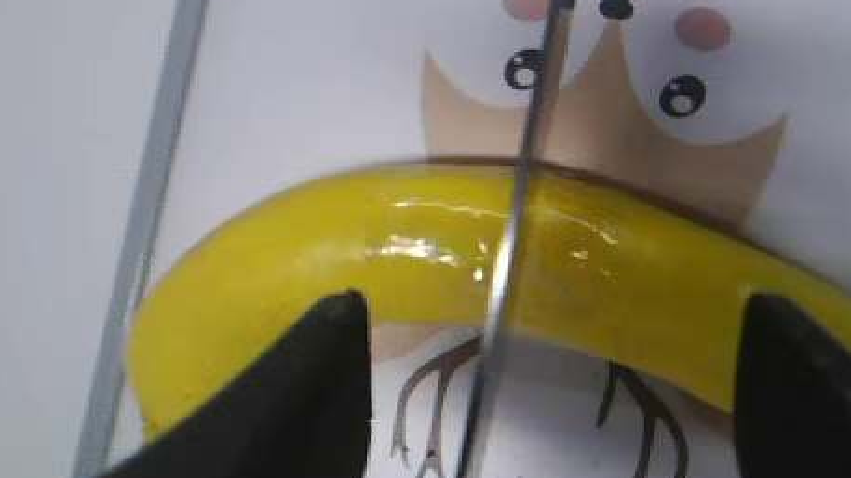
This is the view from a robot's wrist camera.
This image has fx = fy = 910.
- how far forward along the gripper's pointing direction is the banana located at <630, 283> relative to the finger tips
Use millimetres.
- 61 mm.
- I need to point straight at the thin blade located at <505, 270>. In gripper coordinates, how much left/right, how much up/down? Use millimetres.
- 9 mm left, 21 mm down.
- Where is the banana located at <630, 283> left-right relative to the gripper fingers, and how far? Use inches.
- 0.7 in right.
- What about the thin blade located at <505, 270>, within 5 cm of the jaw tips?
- Nope.
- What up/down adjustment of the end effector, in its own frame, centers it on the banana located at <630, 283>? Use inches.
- 0.9 in down.
